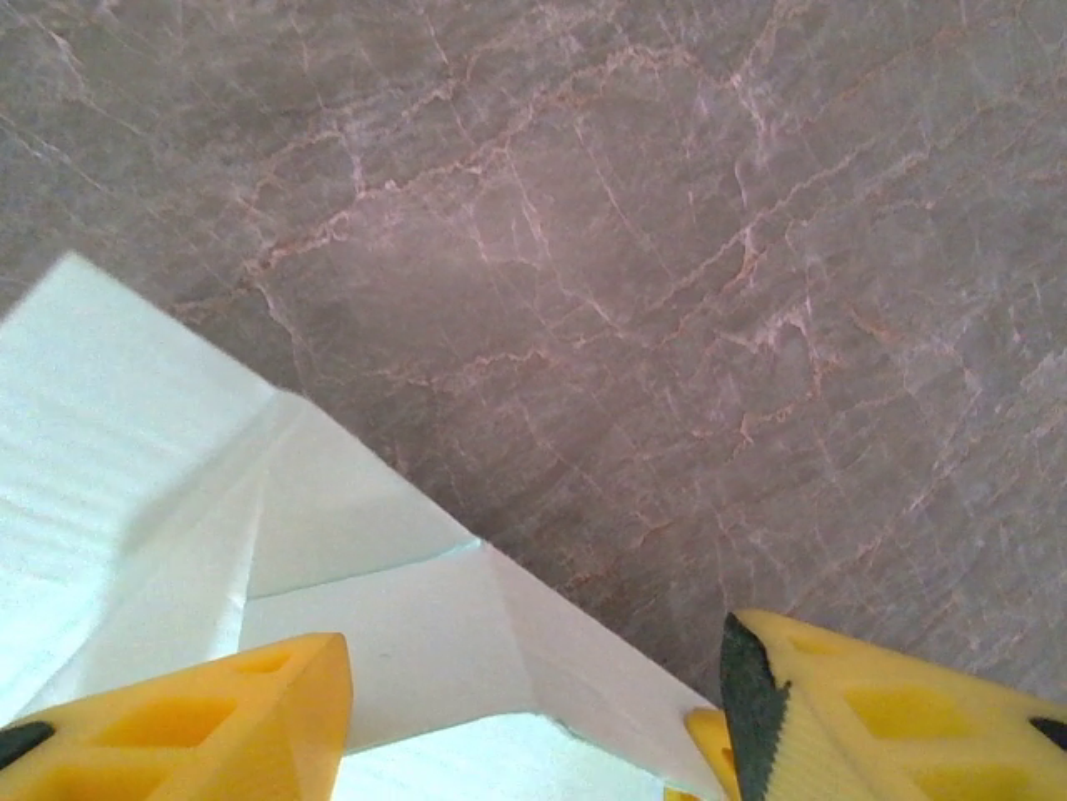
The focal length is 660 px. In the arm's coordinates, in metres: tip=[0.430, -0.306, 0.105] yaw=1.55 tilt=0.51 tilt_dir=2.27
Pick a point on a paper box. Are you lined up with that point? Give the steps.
Paper box: at (169, 559)
Spot straight below the gripper: (414, 505)
Gap right in the picture ≈ -0.057 m
Gap up in the picture ≈ -0.006 m
Picture right, in the arm's axes = (cos(yaw), sin(yaw)) = (cos(1.55), sin(1.55)) = (0.021, 1.000)
Picture up, in the arm's axes = (-sin(yaw), cos(yaw)) = (-1.000, 0.021)
Move = gap right · picture right + gap up · picture up = -0.057 · (0.021, 1.000) + (-0.006) · (-1.000, 0.021) = (0.005, -0.057) m
Target = tip + move = (0.430, -0.306) + (0.005, -0.057) = (0.435, -0.363) m
Length of the move = √(0.005² + (-0.057)²) = 0.057 m
Lined up (within 0.02 m)? 0.057 ≥ 0.02, so no
